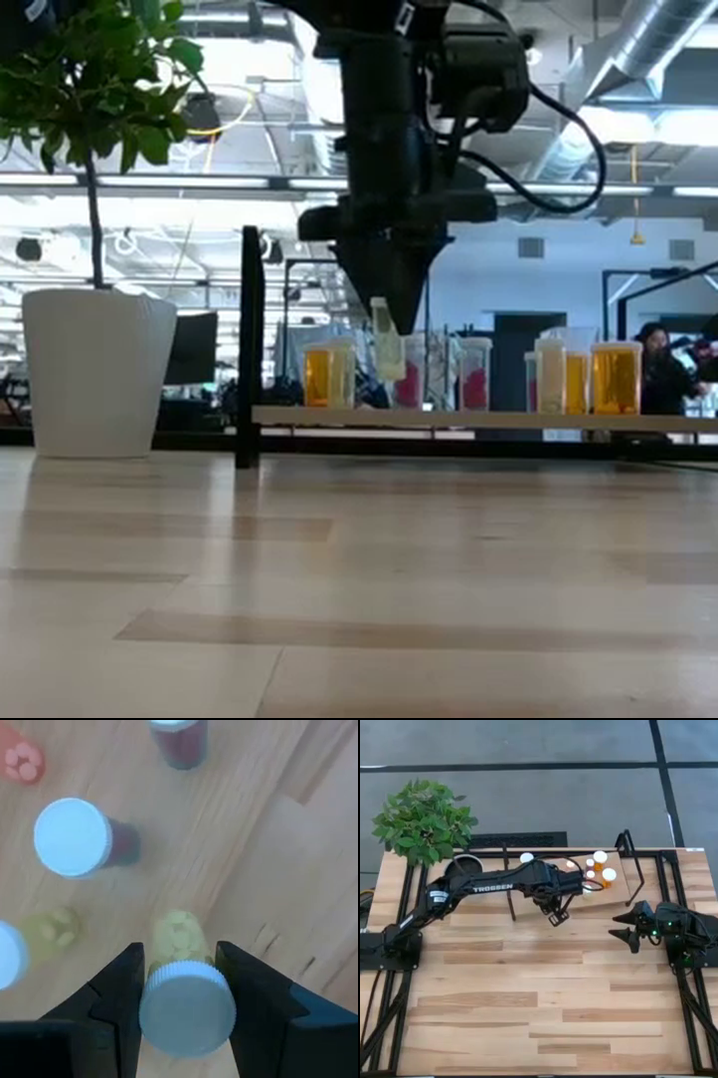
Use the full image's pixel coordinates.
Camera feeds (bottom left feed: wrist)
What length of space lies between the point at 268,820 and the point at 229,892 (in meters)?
0.050

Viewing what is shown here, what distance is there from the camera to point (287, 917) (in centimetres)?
20.9

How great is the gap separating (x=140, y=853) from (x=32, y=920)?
63mm

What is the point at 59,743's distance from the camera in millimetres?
163

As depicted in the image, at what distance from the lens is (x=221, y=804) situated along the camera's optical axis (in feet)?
0.526

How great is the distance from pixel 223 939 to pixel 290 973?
0.048 metres

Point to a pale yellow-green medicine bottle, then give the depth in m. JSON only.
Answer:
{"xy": [184, 981], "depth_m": 0.081}

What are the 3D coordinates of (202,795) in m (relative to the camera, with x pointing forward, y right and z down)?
(0.161, 0.011, -0.051)

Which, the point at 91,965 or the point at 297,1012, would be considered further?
the point at 91,965

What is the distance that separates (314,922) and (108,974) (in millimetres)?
164

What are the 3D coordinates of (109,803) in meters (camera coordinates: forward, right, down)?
(0.165, -0.036, -0.050)

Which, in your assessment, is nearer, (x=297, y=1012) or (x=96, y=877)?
(x=297, y=1012)

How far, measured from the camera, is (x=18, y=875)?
17.4cm

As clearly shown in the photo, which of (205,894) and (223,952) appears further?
(205,894)

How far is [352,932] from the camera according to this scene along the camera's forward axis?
20.6 cm

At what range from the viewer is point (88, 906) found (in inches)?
6.79

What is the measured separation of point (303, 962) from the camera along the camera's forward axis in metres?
0.211

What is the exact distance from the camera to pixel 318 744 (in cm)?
19.6
